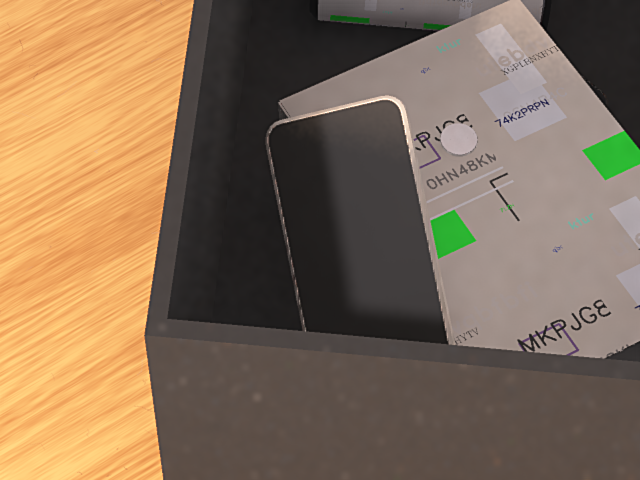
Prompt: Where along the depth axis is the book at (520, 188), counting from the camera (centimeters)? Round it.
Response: 96 cm

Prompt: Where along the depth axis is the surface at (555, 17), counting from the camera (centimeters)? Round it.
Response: 111 cm

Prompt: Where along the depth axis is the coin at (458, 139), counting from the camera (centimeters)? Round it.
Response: 98 cm

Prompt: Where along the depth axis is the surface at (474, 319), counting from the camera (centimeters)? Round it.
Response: 92 cm

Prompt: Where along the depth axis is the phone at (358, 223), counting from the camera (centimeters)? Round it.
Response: 91 cm

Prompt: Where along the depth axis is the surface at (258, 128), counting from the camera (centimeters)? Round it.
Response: 107 cm

